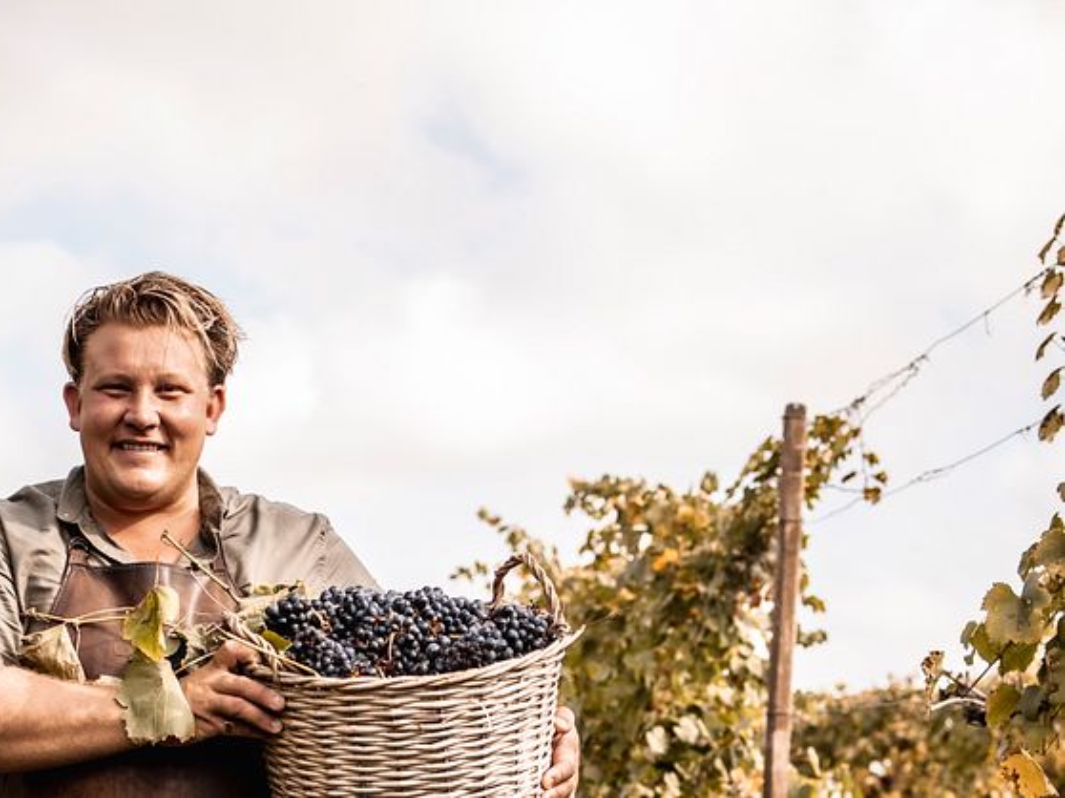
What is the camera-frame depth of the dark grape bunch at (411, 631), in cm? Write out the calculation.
Edge pixels: (266, 631), (562, 631)
Actual size parallel to the image plane ≈ 39.6 cm
Size in the image = 562 − 266 = 296 px
Focal length ≈ 1700 px
Depth = focal length × actual size / size in the image = 1700 × 39.6 / 296 = 227.4 cm
